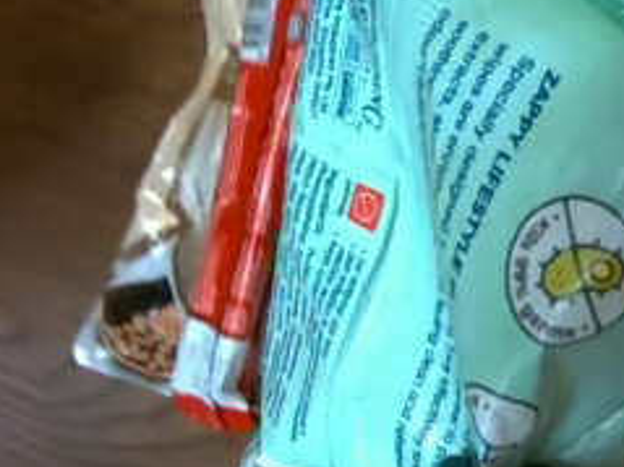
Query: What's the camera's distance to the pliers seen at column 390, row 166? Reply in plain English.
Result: I'd need a view that shows the pliers, and this one doesn't.
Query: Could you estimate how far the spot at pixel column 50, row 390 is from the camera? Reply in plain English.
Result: It's roughly 410 mm from the lens.
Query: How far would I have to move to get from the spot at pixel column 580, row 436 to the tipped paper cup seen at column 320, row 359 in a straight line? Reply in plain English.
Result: There isn't a tipped paper cup in this view.
